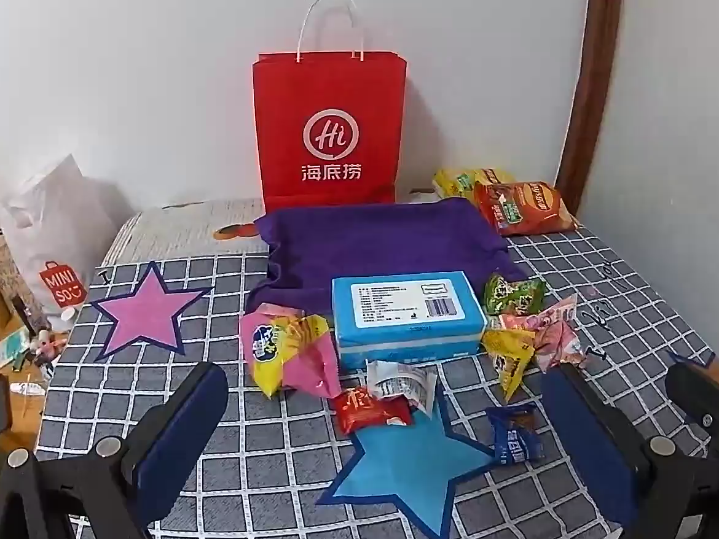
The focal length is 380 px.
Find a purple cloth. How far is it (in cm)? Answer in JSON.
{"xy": [316, 245], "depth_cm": 57.1}
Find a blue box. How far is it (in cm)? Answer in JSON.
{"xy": [387, 317], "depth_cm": 38.0}
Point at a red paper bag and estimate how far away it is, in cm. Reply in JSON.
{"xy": [329, 112], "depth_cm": 53.0}
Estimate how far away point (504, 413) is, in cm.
33.1
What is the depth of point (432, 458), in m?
0.304
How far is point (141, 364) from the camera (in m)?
0.354
